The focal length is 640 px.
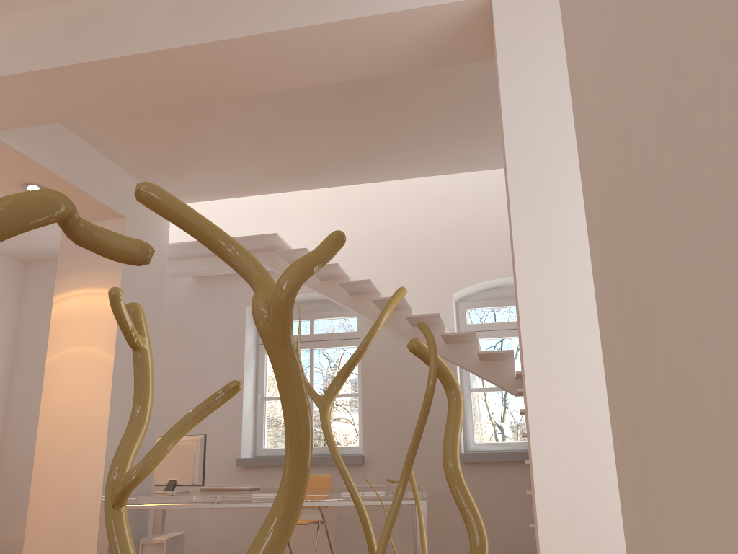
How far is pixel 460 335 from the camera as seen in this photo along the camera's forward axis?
17.8ft

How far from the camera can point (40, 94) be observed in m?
3.65

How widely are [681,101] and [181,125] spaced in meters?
4.95

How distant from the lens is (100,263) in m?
5.42

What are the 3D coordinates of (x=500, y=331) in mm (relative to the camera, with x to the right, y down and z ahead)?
(1394, 577, 6775)

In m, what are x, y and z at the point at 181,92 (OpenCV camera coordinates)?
(-1.07, -1.05, 3.65)

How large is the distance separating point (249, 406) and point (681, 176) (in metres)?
7.08

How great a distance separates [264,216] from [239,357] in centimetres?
164

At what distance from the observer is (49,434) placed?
16.7 feet

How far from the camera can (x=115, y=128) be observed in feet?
15.8

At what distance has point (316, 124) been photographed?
481 cm

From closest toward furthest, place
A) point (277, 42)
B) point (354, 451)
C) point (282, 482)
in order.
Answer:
point (282, 482) < point (277, 42) < point (354, 451)

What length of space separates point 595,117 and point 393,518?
0.25 metres

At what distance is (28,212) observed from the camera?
0.26m

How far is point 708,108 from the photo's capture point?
0.18m

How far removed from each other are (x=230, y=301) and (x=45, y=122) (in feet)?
11.5

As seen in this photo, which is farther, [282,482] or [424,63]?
[424,63]

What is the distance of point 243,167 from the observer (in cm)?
549

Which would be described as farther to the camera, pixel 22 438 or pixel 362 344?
pixel 22 438

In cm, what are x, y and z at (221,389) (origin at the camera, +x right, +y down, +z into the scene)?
(-9, 7, 41)

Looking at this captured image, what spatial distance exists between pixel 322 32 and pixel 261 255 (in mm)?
3584

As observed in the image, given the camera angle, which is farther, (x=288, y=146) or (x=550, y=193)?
(x=288, y=146)

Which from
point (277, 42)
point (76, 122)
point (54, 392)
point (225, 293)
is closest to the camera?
point (277, 42)
